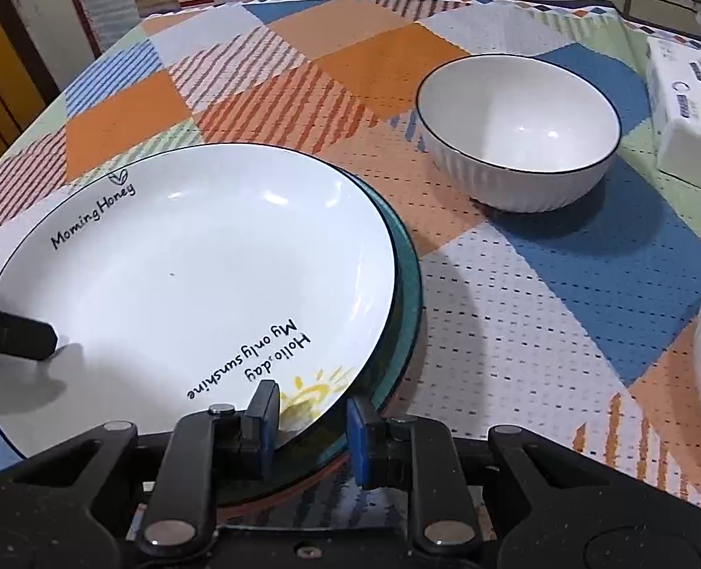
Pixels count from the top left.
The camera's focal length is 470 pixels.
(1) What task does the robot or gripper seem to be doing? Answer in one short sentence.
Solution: It seems to be handling the white plate, either picking it up or setting it down on a green one.
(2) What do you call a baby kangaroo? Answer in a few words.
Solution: A joey
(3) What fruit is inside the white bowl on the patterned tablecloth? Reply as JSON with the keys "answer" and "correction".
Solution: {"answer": null, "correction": "There is no fruit in the white bowl; it is empty."}
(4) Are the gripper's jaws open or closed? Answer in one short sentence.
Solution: The gripper's jaws are open, with a gap between them.
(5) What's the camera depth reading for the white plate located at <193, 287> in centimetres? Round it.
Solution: Somewhere near 21 centimeters.
